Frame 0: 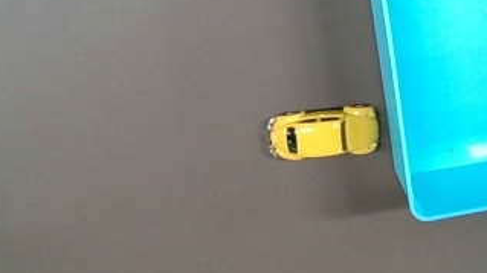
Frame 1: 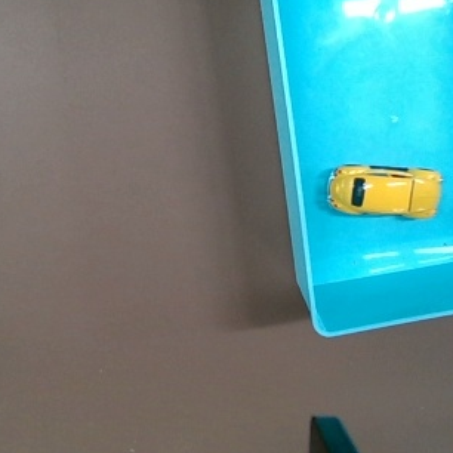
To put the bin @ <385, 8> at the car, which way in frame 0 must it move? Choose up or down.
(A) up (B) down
B
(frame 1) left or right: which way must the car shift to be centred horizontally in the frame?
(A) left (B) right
A
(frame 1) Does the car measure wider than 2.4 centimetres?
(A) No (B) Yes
B
